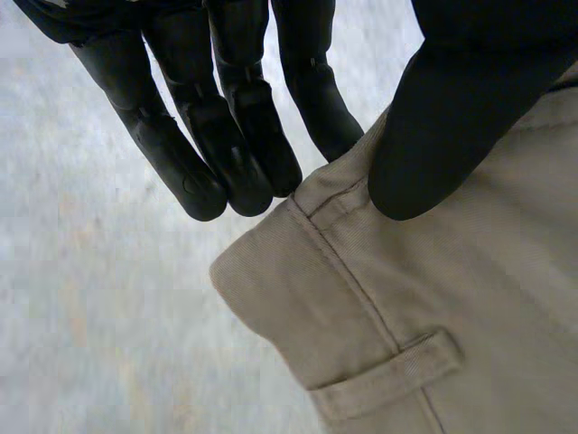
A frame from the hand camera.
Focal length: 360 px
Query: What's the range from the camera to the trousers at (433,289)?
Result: approx. 13.7 cm
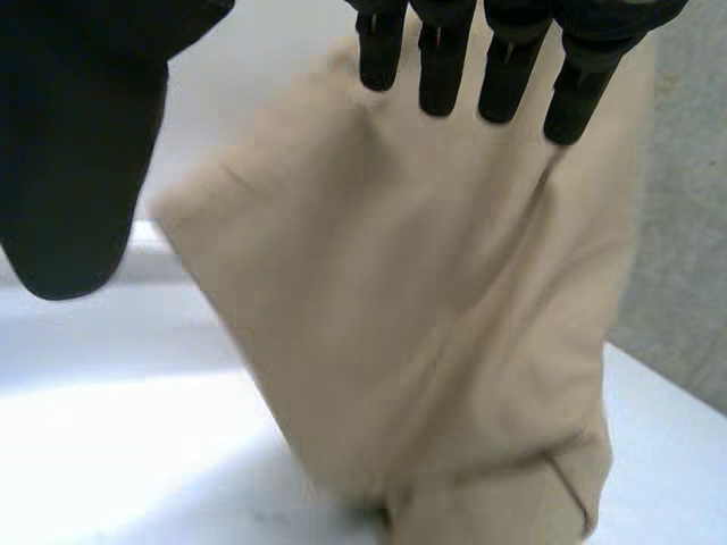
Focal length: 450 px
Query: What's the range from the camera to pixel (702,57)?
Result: approx. 64.5 cm
